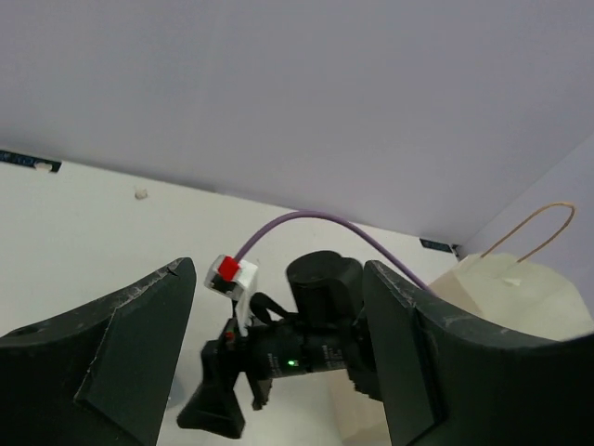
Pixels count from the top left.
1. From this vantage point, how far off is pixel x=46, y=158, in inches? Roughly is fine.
28 inches
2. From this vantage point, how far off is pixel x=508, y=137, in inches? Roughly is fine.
31 inches
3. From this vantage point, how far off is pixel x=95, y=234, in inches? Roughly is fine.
25 inches
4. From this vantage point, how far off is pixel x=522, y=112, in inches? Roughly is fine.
29 inches
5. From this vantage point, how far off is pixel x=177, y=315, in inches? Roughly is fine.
5 inches
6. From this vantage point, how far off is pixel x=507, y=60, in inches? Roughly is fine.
26 inches
